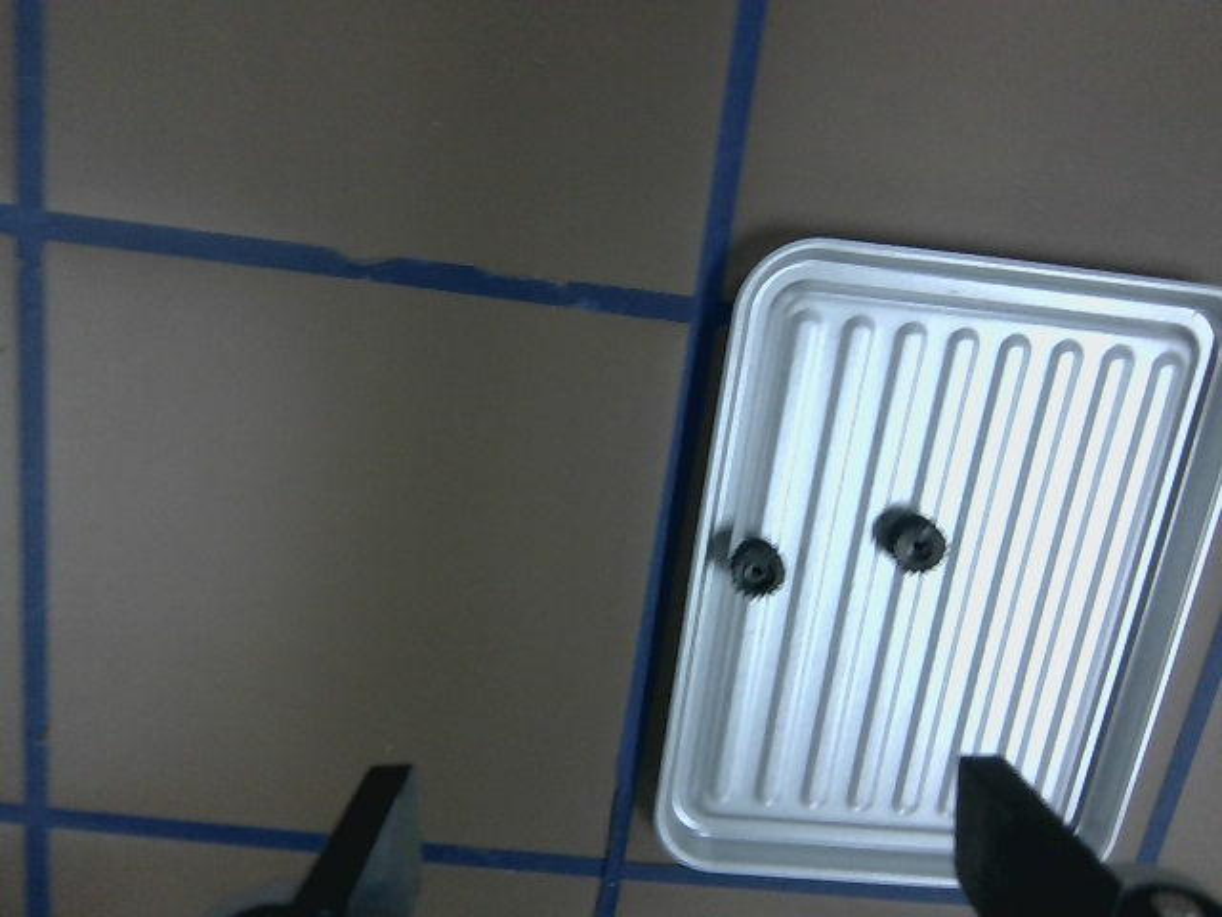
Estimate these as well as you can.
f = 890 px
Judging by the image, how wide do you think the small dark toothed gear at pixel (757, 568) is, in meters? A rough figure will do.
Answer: About 0.02m.
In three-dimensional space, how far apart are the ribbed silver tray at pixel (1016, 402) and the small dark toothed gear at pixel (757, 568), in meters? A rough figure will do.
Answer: About 0.11m apart.
